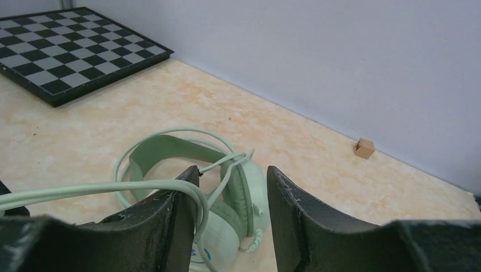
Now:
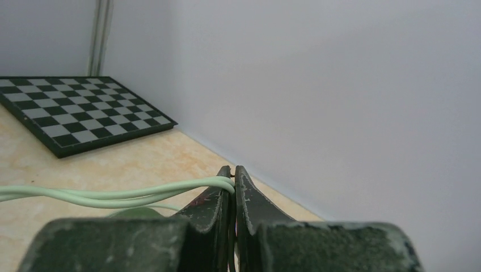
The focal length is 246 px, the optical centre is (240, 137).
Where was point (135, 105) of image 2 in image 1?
[123, 37]
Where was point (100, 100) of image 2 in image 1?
[81, 36]
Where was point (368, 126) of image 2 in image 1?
[394, 21]
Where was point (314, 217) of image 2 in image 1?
[332, 132]
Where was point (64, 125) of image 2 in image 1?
[49, 70]
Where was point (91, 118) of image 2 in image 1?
[76, 58]
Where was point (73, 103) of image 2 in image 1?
[52, 44]
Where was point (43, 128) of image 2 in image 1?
[27, 77]
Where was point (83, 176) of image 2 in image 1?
[85, 122]
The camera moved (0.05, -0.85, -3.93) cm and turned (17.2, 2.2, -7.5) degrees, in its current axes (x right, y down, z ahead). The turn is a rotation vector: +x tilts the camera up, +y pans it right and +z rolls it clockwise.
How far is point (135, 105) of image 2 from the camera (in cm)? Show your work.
In image 1: (123, 37)
Lens distortion: small
With the camera's turn undone = (123, 37) rotated by (-17.2, -2.2, 7.5) degrees = (130, 101)
Shift in x = 130 - 135 = -5 px, too small to triangulate
Estimated depth ≈ 69.0 cm
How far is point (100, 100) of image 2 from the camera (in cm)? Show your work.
In image 1: (81, 36)
Lens distortion: small
With the camera's turn undone = (81, 36) rotated by (-17.2, -2.2, 7.5) degrees = (91, 95)
Shift in x = 91 - 100 = -9 px, too small to triangulate
Estimated depth ≈ 64.3 cm
